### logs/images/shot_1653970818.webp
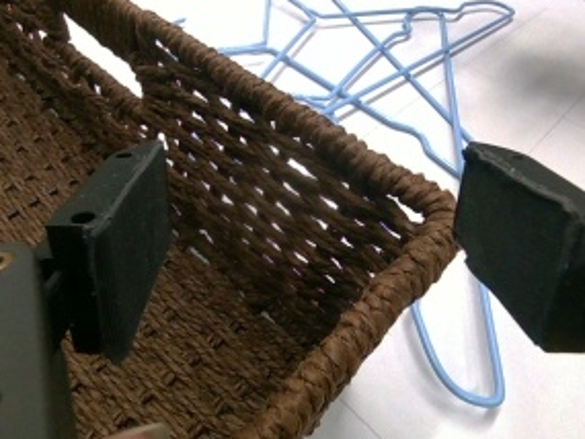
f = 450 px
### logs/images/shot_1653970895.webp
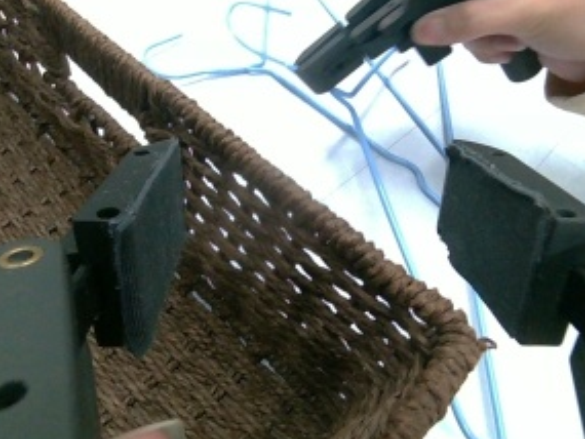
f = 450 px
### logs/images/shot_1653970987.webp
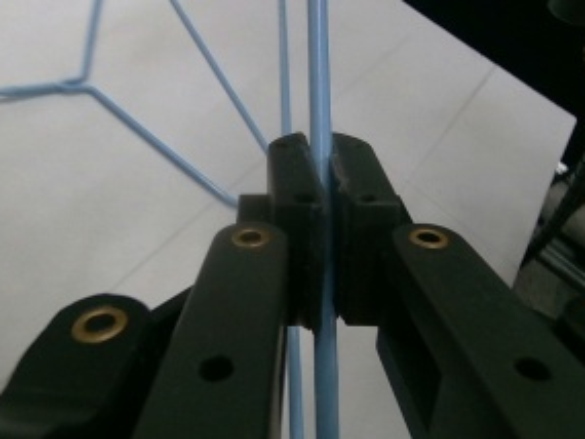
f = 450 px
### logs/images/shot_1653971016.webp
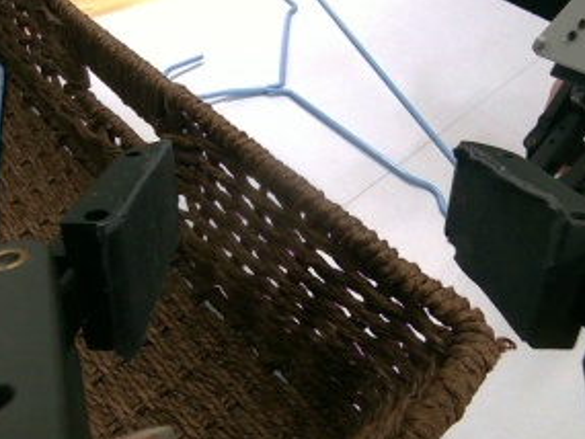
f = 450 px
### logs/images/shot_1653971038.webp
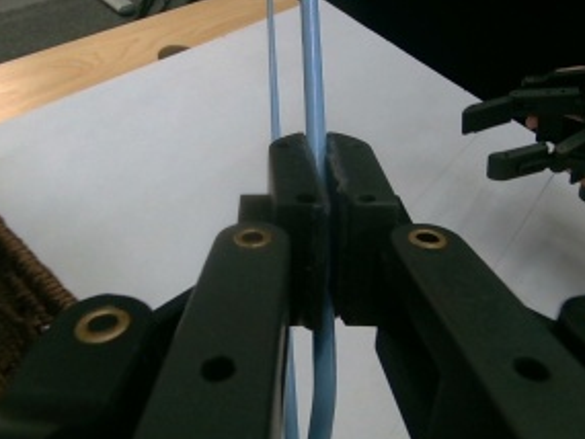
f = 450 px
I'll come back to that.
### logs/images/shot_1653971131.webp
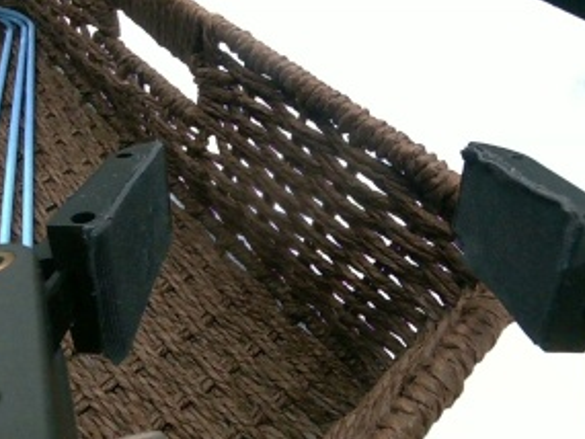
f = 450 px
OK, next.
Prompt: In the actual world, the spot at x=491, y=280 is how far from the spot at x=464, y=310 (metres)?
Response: About 0.010 metres.

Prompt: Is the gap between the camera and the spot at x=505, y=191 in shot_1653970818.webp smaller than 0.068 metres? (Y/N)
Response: N.

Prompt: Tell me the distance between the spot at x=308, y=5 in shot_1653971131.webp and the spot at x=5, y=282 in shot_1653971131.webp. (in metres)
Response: Around 0.445 metres.

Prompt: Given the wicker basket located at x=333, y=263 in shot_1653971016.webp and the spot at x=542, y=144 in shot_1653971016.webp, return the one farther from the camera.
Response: The spot at x=542, y=144 in shot_1653971016.webp is deeper.

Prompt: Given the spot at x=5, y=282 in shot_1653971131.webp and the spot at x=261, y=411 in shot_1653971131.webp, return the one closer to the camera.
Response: That would be the spot at x=5, y=282 in shot_1653971131.webp.

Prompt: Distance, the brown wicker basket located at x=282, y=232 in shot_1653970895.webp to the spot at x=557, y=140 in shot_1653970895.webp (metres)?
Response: roughly 0.330 metres

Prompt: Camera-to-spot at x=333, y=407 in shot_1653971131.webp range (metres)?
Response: I'd estimate 0.196 metres.

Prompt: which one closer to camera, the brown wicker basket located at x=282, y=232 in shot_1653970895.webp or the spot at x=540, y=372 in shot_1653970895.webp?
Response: The brown wicker basket located at x=282, y=232 in shot_1653970895.webp, I think.

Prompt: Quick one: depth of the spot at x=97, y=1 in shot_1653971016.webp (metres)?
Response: The camera is 0.459 metres from the spot at x=97, y=1 in shot_1653971016.webp.

